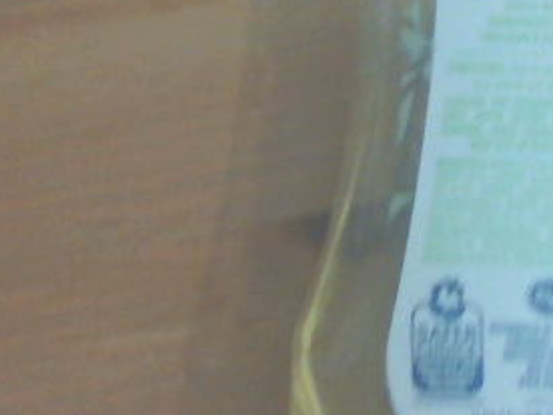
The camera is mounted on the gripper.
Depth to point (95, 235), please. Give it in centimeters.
That's 22.0 cm.
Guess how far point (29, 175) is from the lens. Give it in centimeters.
It's about 22.2 cm away.
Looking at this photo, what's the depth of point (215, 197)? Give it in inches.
8.8 in or so.
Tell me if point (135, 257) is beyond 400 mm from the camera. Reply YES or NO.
NO
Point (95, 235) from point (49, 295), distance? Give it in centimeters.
Roughly 1.4 cm.
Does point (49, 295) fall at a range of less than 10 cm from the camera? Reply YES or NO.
NO
